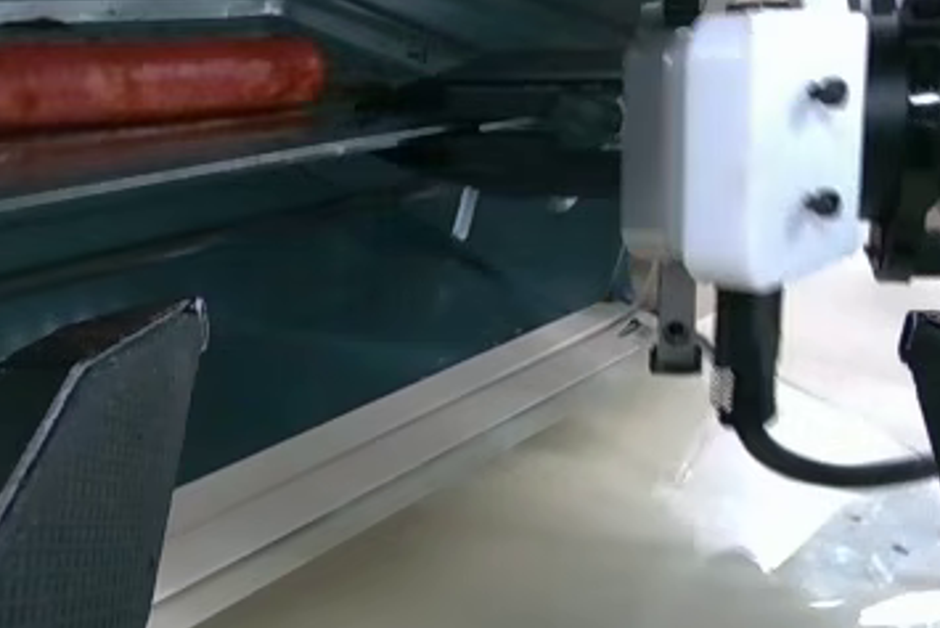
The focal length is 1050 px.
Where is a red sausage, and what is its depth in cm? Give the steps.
Location: (25, 83)
Edge pixels: (120, 43), (122, 122)
Apparent size = sqrt((122 - 120)**2 + (122 - 43)**2) = 79 px
Physical size ~ 2.1 cm
Depth = focal length * physical size / apparent size = 1050 * 2.1 / 79 = 27.9 cm
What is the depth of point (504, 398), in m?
0.287
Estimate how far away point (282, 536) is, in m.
0.221
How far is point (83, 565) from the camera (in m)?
0.073
